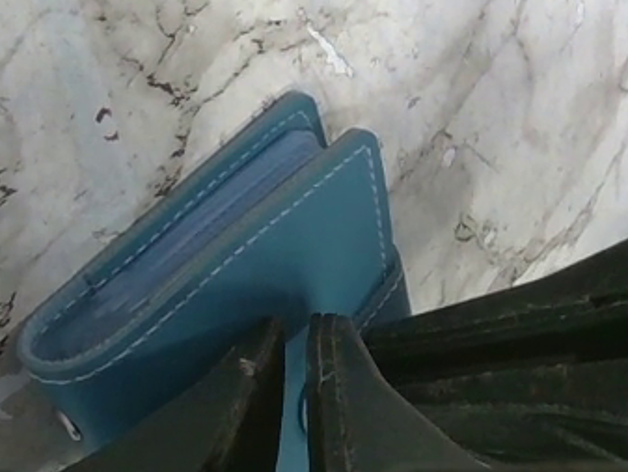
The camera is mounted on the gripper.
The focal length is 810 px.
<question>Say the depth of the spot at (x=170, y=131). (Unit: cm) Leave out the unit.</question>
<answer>13.9</answer>
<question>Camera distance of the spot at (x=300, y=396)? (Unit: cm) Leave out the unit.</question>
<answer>16.1</answer>
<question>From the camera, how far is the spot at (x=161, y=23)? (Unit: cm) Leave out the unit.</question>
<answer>13.1</answer>
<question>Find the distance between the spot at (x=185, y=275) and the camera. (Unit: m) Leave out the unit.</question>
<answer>0.129</answer>
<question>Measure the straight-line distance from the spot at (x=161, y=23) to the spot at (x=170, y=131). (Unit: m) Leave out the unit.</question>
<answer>0.018</answer>
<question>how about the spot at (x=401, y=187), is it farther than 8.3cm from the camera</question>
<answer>Yes.</answer>
